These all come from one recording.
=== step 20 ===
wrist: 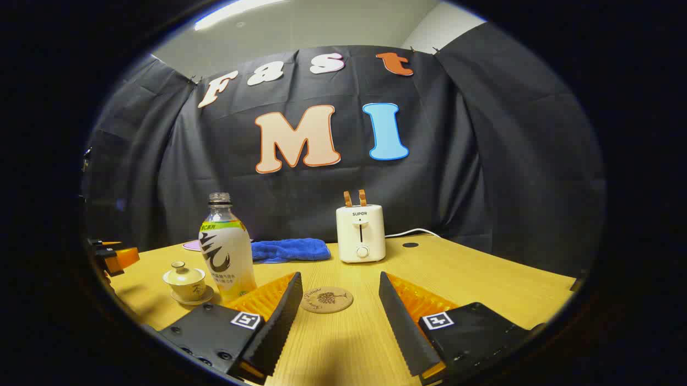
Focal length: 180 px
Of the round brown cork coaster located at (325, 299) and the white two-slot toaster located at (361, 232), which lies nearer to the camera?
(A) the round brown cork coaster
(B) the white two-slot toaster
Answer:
A
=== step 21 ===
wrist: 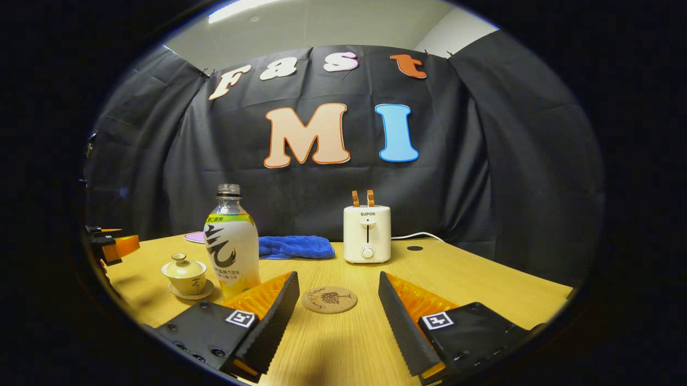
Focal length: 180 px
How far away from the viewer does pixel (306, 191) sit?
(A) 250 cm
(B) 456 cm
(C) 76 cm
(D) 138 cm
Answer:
C
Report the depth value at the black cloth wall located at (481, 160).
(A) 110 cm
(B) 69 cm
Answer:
B
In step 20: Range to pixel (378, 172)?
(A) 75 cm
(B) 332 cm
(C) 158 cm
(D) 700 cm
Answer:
A
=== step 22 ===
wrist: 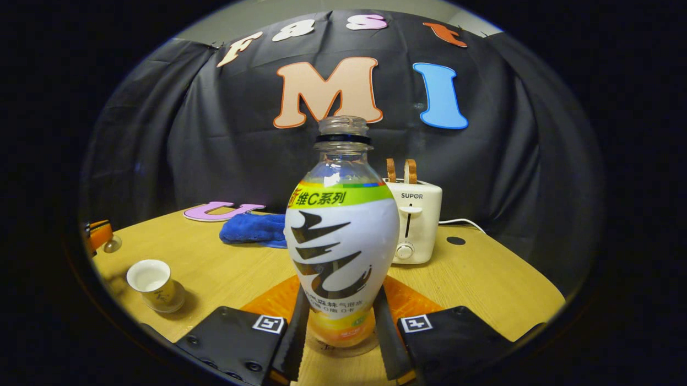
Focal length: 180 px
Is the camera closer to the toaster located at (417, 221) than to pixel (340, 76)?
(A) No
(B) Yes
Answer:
B
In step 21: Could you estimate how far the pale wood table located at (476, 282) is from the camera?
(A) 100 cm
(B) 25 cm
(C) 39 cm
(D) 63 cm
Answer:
B
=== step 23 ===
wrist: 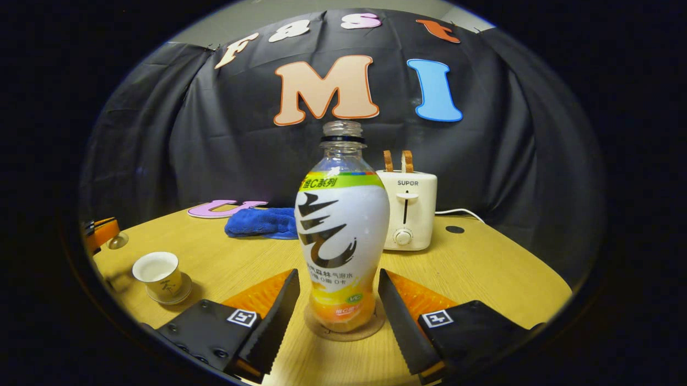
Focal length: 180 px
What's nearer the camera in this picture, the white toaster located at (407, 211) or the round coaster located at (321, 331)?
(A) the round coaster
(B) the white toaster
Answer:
A
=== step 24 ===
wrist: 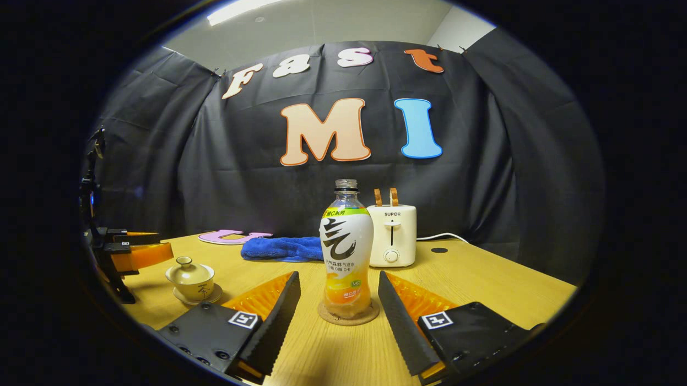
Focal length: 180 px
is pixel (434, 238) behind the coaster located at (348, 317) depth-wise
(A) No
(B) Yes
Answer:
B
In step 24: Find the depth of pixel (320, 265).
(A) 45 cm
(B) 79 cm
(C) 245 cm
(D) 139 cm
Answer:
A
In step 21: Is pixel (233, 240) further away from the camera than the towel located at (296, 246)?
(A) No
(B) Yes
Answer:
A
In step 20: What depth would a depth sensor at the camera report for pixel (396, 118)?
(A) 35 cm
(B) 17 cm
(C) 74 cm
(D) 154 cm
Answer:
C
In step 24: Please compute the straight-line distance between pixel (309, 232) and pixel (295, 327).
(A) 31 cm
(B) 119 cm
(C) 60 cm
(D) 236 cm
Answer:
C
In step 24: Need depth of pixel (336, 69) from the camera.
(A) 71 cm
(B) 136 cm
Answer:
A
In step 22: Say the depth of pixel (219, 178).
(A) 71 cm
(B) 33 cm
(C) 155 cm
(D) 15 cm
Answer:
A
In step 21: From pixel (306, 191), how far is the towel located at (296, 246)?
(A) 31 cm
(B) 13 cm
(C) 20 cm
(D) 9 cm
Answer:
A
